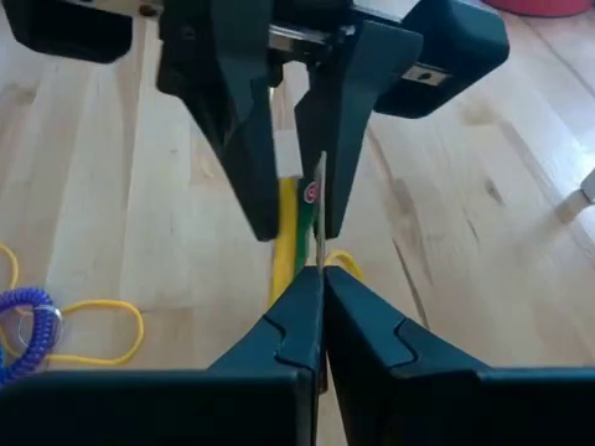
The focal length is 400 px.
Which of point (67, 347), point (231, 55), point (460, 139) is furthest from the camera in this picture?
point (460, 139)

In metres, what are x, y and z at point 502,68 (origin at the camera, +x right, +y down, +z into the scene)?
(0.191, -0.144, 0.375)

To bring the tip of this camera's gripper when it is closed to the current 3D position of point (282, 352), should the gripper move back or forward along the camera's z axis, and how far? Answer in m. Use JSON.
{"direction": "back", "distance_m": 0.047}

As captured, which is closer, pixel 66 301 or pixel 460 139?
pixel 66 301

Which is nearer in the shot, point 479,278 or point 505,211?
point 479,278

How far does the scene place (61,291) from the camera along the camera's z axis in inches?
9.40

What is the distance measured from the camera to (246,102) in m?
0.127

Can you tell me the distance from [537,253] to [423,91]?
14.1 cm

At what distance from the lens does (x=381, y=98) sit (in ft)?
0.661

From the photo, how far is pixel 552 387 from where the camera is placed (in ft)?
0.115

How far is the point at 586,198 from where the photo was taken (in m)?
0.288

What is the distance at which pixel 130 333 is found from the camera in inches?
8.87

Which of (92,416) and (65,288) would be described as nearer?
(92,416)

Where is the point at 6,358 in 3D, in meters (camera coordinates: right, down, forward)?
(-0.157, 0.073, 0.213)

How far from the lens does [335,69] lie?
15.1cm

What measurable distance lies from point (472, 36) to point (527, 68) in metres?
0.273

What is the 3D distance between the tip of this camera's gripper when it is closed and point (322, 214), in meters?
0.032

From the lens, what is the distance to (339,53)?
150 mm

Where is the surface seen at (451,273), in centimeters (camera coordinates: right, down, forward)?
(9.6, 3.1, 25.2)

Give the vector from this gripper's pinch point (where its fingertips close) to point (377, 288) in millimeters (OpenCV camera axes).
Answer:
(40, 21, 136)

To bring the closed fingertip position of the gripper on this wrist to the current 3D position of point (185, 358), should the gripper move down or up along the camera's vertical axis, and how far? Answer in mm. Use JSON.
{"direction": "down", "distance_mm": 56}

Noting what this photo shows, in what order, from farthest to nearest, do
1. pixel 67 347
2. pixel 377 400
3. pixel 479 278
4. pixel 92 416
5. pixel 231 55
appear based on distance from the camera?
pixel 479 278 → pixel 67 347 → pixel 231 55 → pixel 377 400 → pixel 92 416

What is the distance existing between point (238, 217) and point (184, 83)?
0.132m

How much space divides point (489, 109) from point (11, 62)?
43.4cm

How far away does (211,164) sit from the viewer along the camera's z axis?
0.984 feet

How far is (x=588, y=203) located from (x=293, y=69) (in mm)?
258

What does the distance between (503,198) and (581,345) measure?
105mm
